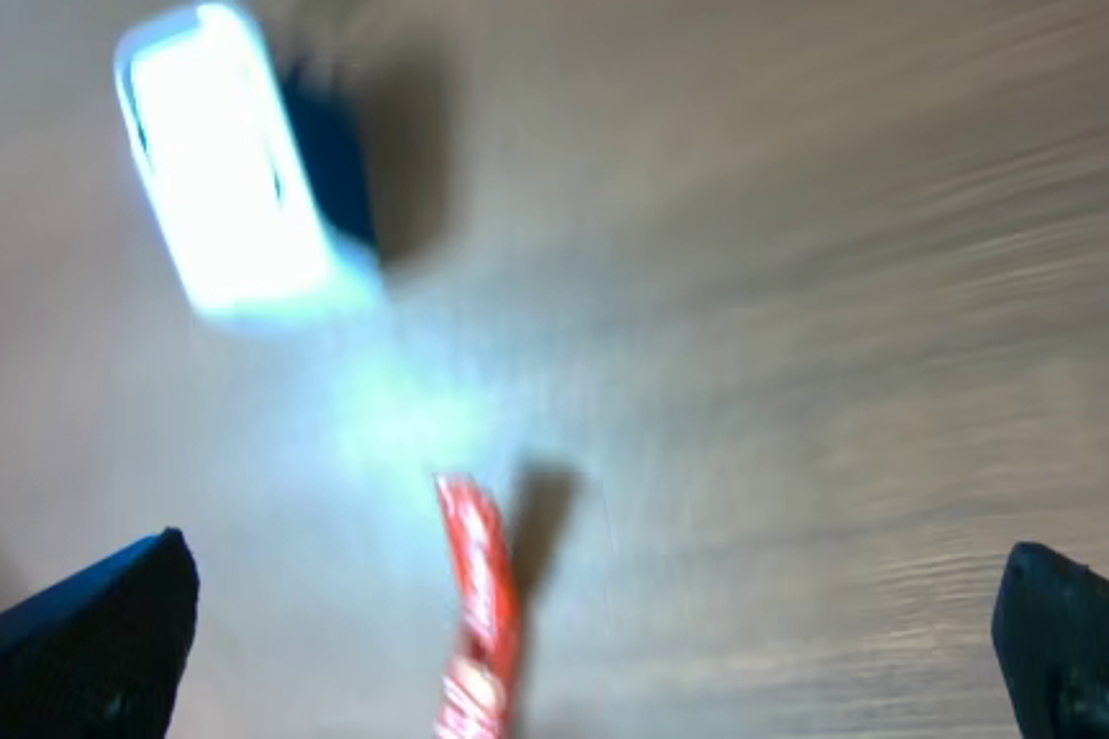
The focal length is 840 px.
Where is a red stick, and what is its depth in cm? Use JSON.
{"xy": [478, 596], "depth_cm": 36.6}
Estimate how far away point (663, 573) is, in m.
0.349
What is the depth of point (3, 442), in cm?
51.7
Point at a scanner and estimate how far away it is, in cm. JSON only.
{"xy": [232, 162], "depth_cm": 36.8}
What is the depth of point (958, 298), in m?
0.315
